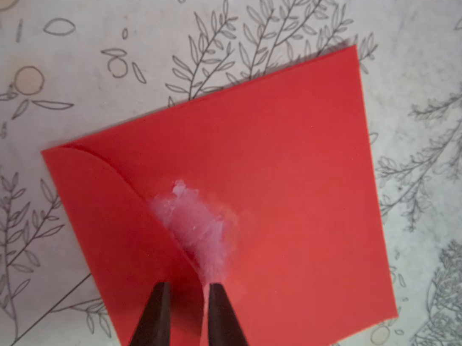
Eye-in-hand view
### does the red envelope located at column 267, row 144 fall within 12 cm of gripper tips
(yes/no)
Yes

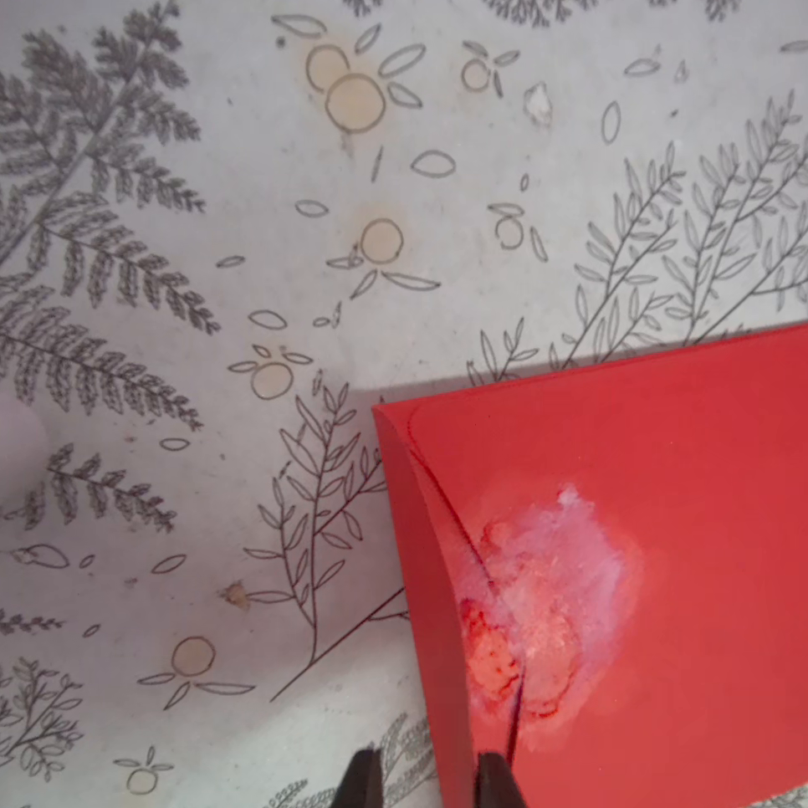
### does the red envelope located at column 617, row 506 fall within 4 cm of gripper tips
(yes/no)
No

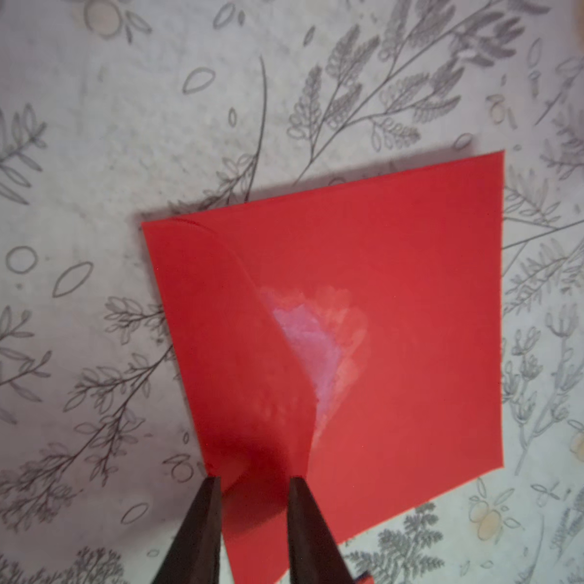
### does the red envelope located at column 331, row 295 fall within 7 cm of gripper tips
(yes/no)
Yes

